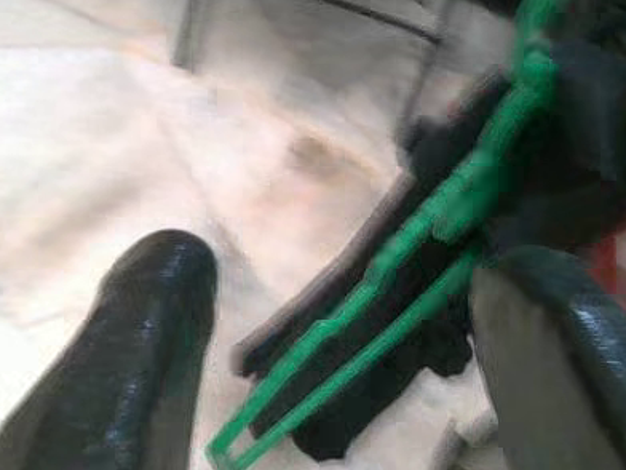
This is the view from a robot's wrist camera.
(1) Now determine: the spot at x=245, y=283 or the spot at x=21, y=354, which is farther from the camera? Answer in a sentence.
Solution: The spot at x=245, y=283 is deeper.
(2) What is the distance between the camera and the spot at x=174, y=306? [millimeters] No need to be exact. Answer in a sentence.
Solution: I'd say 80 millimeters.
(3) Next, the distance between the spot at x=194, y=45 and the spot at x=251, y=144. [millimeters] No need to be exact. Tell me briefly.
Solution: About 228 millimeters, straight-line.
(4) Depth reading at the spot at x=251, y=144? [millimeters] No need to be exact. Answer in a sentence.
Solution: It's 1025 millimeters away.
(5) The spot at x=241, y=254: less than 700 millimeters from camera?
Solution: No
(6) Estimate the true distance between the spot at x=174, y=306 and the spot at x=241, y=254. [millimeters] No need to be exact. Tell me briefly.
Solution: Close to 843 millimeters.
